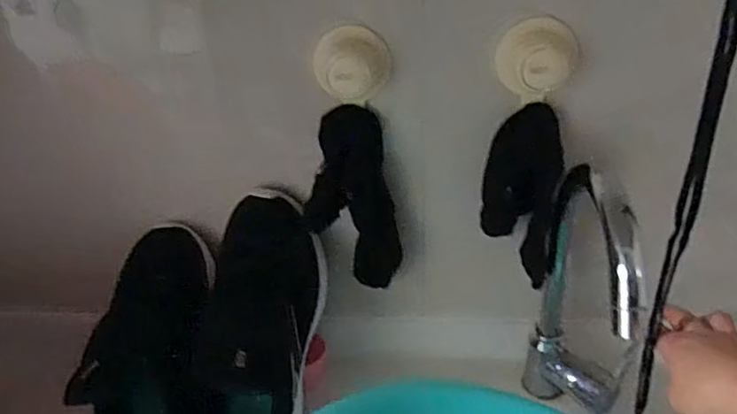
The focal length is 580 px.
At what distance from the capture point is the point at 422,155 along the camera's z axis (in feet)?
1.856

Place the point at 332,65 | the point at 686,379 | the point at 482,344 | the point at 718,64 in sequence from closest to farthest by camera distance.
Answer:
the point at 718,64 < the point at 686,379 < the point at 332,65 < the point at 482,344

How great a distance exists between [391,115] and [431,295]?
211 mm

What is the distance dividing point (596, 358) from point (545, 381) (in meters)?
0.065

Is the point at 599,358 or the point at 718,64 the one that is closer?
the point at 718,64

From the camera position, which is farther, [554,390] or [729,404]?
[554,390]

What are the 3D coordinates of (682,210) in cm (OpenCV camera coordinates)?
(23.3, 0.3, 43.2)

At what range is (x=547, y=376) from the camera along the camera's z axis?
615mm

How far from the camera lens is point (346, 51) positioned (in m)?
0.512

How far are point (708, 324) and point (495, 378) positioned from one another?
0.233 meters

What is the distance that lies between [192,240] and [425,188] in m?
0.251

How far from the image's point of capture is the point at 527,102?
51.7cm

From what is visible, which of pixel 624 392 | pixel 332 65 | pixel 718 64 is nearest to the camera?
pixel 718 64

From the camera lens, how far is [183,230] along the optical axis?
2.020 ft

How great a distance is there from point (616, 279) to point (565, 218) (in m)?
0.154

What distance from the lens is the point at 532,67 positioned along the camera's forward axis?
18.73 inches

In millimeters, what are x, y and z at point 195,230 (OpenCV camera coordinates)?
(-185, 25, 622)

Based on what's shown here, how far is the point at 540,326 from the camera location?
0.608 metres

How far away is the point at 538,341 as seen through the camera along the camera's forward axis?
0.610 m

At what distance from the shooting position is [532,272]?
0.577 metres

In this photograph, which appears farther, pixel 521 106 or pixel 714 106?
pixel 521 106

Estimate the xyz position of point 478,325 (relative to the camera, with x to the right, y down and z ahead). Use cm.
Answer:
(12.2, 13.2, 64.3)
